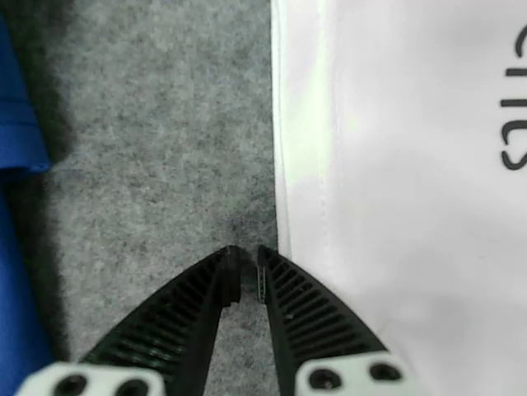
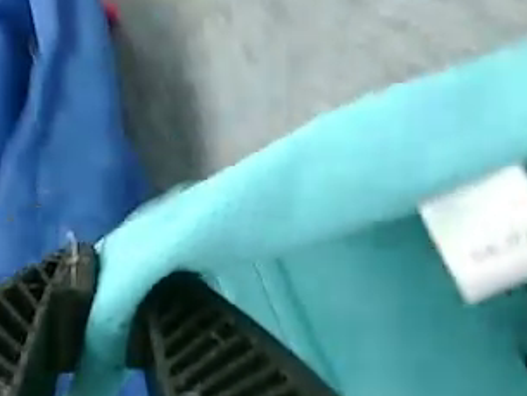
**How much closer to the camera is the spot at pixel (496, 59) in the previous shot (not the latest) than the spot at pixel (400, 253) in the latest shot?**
8.6 cm

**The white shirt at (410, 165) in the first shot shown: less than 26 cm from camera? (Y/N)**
Y

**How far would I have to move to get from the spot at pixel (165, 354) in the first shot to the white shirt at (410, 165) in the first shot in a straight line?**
approximately 8.6 cm

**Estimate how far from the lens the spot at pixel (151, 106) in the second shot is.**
approximately 24.5 cm

